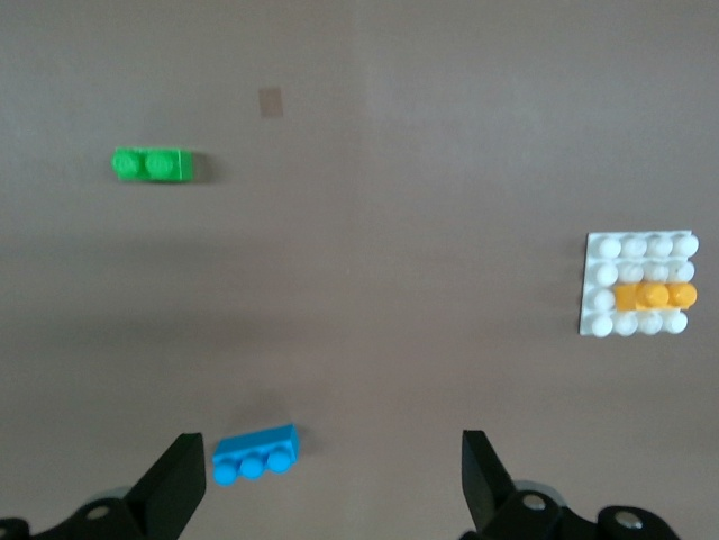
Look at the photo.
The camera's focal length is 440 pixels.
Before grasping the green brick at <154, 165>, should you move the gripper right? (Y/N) N
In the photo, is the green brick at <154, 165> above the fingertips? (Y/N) Y
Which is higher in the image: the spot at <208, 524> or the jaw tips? the jaw tips
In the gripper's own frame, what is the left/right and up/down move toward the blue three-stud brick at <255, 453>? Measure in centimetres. left 11.6, down 17.7
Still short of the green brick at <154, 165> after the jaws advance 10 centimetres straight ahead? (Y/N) Y
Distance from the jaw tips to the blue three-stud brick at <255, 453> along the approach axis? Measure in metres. 0.330
